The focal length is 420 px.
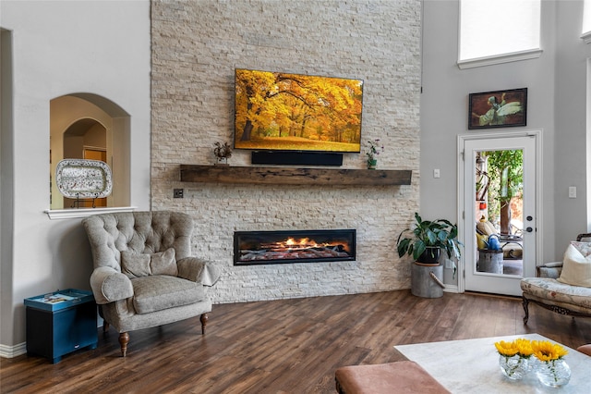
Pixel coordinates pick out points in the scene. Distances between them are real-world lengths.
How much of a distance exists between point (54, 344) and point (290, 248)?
271 cm

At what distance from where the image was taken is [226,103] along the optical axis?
16.2ft

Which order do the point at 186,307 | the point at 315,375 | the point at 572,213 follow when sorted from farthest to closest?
the point at 572,213 → the point at 186,307 → the point at 315,375

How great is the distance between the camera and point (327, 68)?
17.4 feet

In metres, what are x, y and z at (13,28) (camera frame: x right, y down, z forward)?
(-2.21, -1.32, 3.30)

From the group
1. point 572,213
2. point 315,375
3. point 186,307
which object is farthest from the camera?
point 572,213

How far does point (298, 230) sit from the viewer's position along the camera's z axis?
5211 millimetres

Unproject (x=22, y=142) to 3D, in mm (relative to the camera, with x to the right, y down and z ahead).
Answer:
(-2190, -434, 3385)

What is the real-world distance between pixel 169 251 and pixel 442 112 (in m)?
3.84

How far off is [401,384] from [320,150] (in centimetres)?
357

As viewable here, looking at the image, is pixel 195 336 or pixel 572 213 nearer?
pixel 195 336

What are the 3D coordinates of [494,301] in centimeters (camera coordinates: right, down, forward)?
(239, 125, 507)

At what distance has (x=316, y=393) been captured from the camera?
2.72 meters

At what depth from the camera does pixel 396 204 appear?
5570 mm

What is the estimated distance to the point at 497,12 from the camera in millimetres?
5316

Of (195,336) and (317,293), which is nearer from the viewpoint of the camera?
(195,336)

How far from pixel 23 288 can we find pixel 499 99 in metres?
5.41

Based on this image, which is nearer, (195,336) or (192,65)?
(195,336)

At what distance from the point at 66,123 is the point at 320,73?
13.3ft

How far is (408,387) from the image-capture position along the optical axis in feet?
6.24

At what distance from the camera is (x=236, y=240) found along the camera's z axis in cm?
499

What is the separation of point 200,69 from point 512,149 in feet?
12.7

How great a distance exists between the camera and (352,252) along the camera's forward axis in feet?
17.8
